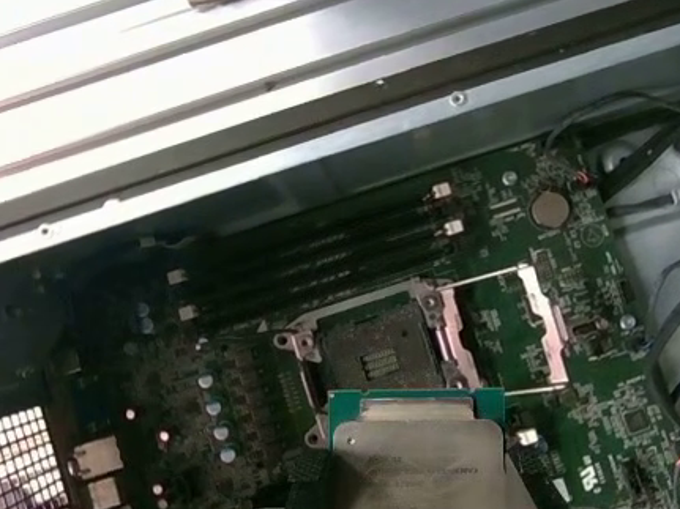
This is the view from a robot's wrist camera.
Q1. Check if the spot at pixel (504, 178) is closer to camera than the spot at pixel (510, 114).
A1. No.

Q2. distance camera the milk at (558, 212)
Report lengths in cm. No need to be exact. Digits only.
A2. Milk not found.

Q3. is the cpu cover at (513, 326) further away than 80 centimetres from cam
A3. No.

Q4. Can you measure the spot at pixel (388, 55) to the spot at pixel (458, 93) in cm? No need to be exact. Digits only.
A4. 19

